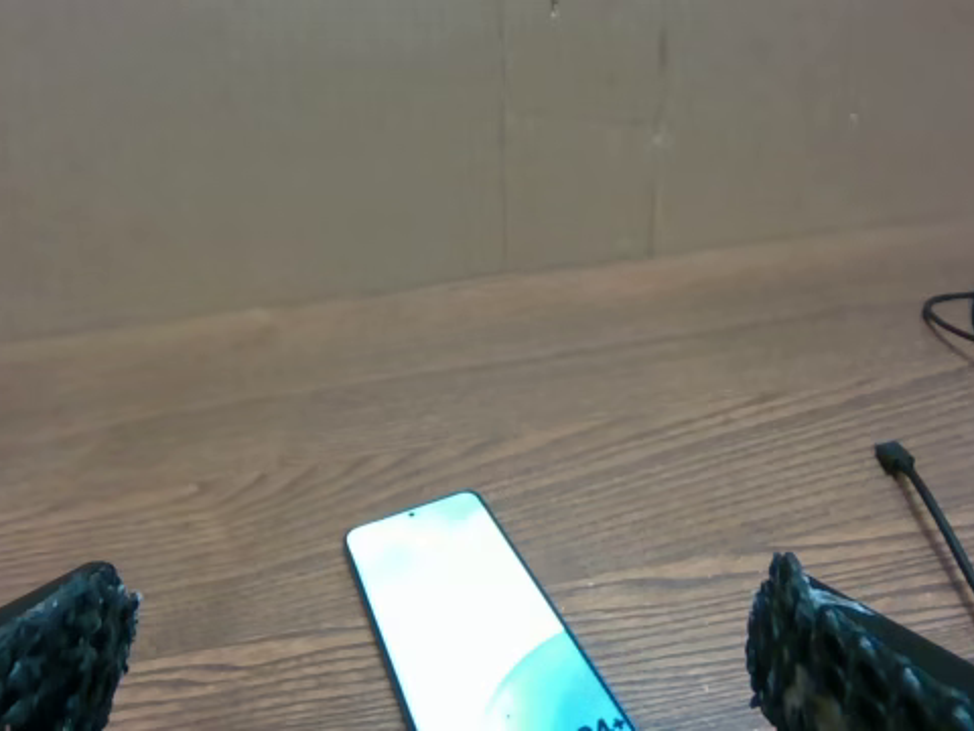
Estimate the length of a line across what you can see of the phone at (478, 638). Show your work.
Physical size ≈ 7.6 cm
Endpoints: (398, 692), (545, 594)
Size in the image = sqrt((545 - 398)^2 + (692 - 594)^2) = 177 px
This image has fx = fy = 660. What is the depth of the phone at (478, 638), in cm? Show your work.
Distance from the camera = focal length * physical size / size in the image = 660 * 7.6 / 177 = 28.3 cm
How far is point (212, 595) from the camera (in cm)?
31.8
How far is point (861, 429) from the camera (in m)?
0.393
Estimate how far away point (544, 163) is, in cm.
60.0
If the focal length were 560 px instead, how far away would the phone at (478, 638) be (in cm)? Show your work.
Distance from the camera = focal length * physical size / size in the image = 560 * 7.6 / 177 = 24.0 cm
